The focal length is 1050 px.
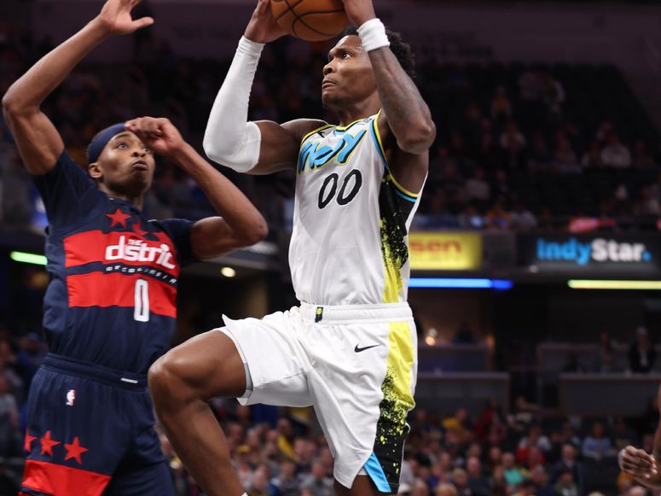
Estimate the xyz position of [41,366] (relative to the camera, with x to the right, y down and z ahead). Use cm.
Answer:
(-114, 47, 414)

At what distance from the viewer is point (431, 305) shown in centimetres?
2532

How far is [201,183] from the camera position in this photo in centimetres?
422

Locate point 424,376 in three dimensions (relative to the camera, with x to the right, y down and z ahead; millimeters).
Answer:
(1668, 2274, 18653)

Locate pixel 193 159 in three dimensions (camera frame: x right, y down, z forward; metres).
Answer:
(-0.54, -0.35, 4.16)

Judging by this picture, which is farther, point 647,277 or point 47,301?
point 647,277

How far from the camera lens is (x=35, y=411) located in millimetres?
4009

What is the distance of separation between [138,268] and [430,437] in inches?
453

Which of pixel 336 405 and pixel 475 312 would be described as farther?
pixel 475 312

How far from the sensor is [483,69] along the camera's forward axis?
25.7 m

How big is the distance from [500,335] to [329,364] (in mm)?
21032

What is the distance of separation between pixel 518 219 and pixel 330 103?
16166mm

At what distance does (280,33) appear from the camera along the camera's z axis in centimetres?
446

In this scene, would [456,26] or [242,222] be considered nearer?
[242,222]

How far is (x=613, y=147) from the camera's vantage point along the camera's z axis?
2346cm

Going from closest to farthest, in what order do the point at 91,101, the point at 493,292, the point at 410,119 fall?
the point at 410,119 < the point at 91,101 < the point at 493,292

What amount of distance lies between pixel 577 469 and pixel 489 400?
11.2 ft

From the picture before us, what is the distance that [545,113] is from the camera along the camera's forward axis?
2485 centimetres

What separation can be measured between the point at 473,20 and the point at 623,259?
29.2 feet

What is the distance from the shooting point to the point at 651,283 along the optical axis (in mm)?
21477

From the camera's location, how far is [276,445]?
13.0 meters

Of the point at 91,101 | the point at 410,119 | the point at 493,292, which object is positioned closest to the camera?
the point at 410,119

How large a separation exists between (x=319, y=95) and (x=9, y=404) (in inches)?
531
